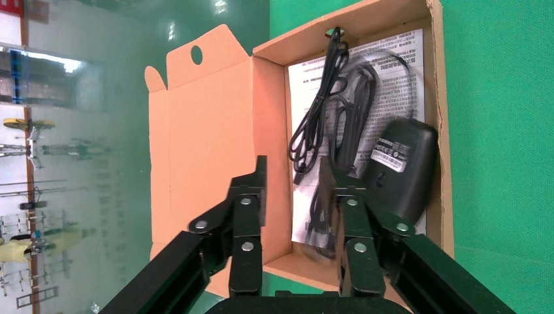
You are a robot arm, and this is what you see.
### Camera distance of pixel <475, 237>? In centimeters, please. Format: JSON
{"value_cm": 20.9}

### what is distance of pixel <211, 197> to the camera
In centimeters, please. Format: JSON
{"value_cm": 34.9}

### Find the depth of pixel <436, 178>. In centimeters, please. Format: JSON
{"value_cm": 21.8}

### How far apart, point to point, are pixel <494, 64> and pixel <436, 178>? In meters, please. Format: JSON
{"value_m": 0.088}

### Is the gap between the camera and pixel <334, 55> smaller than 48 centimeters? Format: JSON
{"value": true}

